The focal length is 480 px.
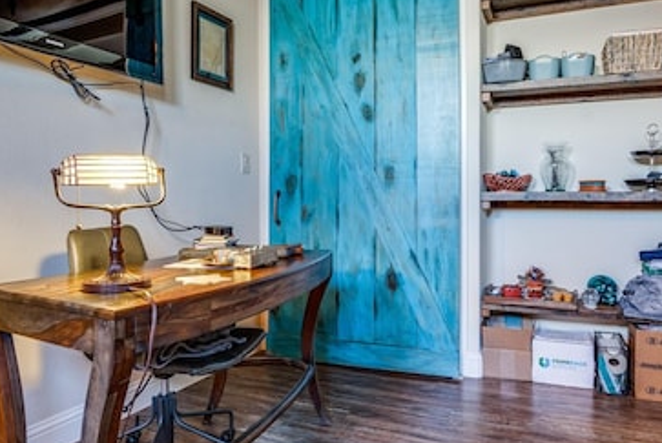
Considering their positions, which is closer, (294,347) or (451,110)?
(451,110)

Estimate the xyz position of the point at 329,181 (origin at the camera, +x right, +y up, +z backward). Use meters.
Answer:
(0.00, 0.25, -2.95)

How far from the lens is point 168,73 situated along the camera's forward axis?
8.12 feet

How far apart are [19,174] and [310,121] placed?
1.60m

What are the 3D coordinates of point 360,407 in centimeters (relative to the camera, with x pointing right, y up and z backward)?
(15, -90, -233)

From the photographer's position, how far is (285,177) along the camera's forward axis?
3.08 m

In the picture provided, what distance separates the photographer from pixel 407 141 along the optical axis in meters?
2.74

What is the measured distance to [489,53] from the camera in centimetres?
284

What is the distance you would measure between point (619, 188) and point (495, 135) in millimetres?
763

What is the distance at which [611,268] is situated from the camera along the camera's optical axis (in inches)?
104

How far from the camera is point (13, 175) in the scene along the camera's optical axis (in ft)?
5.98

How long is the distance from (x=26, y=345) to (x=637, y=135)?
3119mm

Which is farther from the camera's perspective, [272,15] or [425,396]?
[272,15]

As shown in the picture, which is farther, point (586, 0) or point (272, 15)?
point (272, 15)

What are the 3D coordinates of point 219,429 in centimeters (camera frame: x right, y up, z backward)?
(-48, -92, -216)

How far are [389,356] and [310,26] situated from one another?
207 cm

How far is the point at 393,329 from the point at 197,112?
5.44ft

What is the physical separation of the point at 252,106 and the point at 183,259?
1532mm

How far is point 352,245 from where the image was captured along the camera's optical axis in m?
2.91

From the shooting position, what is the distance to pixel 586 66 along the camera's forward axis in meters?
2.42

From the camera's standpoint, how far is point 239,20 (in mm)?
2965
